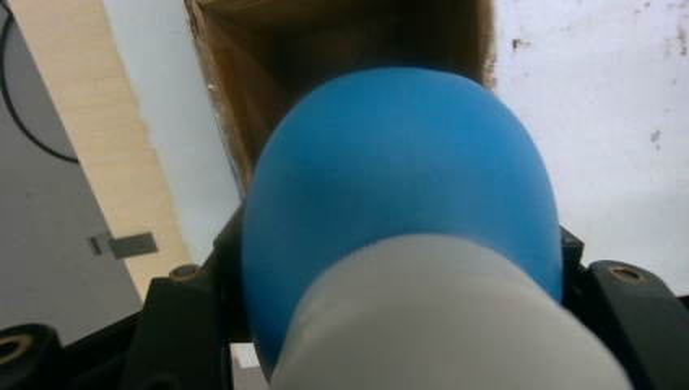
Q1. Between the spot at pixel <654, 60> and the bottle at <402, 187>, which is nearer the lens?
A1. the bottle at <402, 187>

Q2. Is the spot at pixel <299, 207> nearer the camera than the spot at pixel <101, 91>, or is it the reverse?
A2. the spot at pixel <299, 207>

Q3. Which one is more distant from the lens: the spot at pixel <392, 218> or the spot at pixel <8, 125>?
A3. the spot at pixel <8, 125>

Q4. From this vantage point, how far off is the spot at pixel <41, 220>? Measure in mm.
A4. 1033 mm

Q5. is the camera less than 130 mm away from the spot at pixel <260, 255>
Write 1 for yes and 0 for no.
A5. 1

